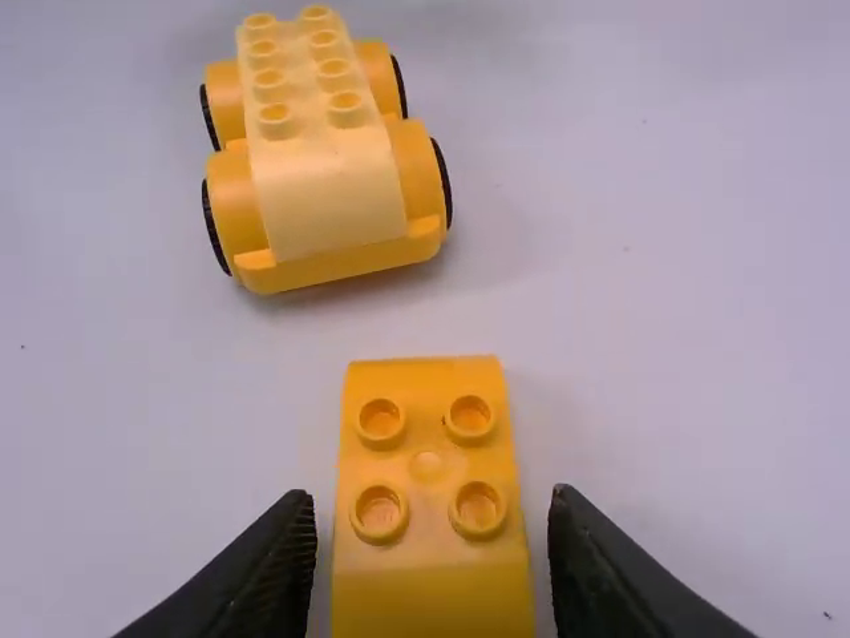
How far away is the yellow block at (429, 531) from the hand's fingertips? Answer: Around 1.0 cm.
